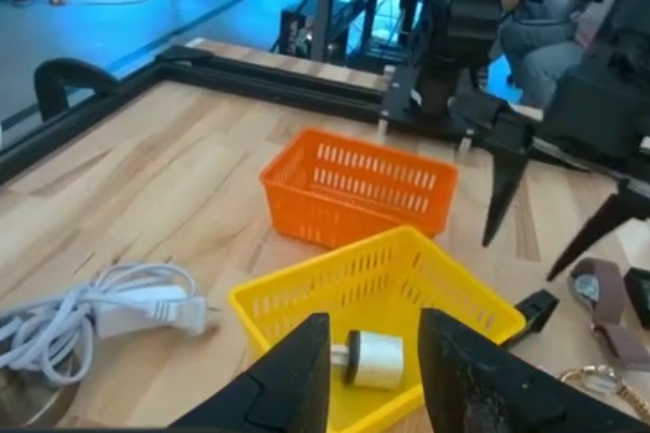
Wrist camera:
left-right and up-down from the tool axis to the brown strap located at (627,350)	20 centimetres to the right; 13 centimetres down
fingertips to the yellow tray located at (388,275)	26 centimetres
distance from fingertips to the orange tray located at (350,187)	37 centimetres
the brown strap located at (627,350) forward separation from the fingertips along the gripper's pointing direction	20 centimetres
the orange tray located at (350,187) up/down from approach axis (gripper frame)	5 centimetres down
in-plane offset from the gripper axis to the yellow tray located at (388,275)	3 centimetres to the right; 9 centimetres down
